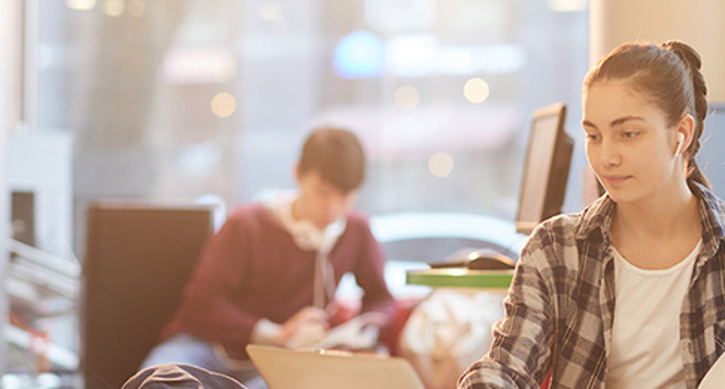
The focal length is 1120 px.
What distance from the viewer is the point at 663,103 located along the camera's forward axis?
5.95 ft

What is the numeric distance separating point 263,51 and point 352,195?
108 inches

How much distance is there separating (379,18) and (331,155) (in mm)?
2745

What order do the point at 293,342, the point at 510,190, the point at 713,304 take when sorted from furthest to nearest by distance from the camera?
the point at 510,190, the point at 293,342, the point at 713,304

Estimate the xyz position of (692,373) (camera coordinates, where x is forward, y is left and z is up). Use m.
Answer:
(1.78, -0.52, -0.28)

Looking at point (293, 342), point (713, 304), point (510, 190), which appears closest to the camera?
point (713, 304)

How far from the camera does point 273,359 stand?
1.26m

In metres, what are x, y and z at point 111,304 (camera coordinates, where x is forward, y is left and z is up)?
(4.36, 0.98, -0.43)

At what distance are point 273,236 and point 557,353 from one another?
2.49m

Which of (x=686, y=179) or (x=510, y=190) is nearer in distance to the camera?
(x=686, y=179)

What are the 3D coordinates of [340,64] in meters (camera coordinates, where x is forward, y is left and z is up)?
(6.61, 0.13, 0.77)

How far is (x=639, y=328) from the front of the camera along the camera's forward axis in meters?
1.86

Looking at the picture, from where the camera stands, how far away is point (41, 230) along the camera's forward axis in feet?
18.0

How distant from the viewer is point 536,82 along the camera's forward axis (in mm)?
6475

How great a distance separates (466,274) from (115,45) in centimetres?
476

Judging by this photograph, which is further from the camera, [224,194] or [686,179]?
[224,194]

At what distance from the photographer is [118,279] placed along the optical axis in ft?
14.3

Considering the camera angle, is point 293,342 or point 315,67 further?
point 315,67

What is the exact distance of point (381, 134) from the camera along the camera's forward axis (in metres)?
6.58

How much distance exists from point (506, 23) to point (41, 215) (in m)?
2.85

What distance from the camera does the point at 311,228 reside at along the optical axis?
168 inches

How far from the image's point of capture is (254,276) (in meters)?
4.24

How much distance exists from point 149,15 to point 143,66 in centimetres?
31
